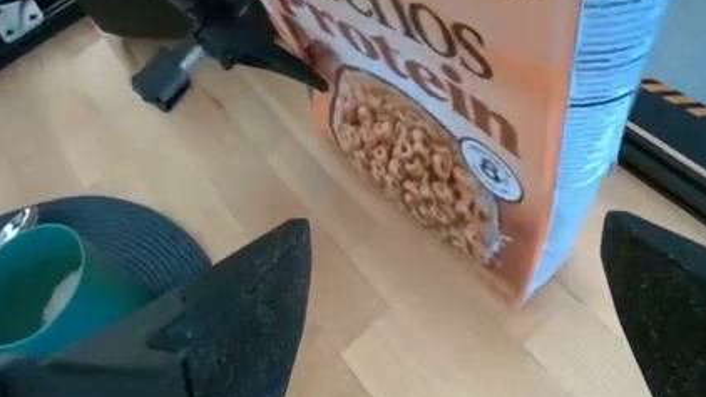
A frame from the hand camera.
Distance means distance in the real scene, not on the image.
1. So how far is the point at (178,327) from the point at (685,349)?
0.070 metres
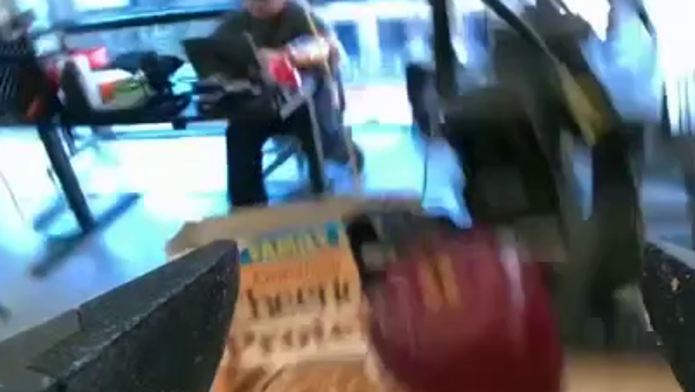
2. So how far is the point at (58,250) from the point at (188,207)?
0.636 metres
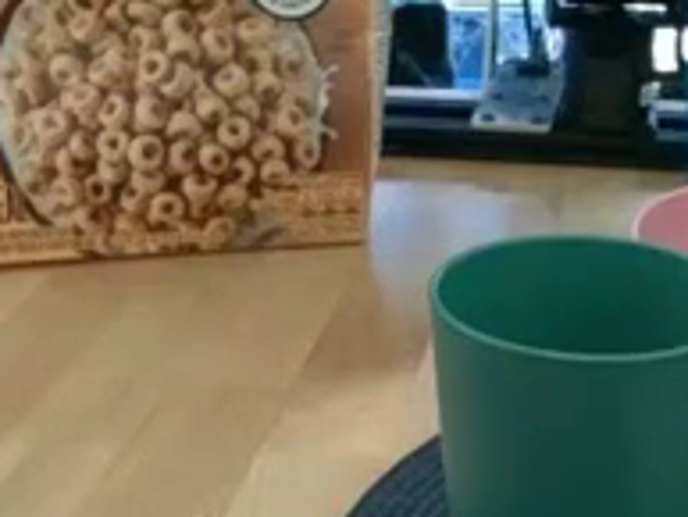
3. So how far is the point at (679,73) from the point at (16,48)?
0.404 metres
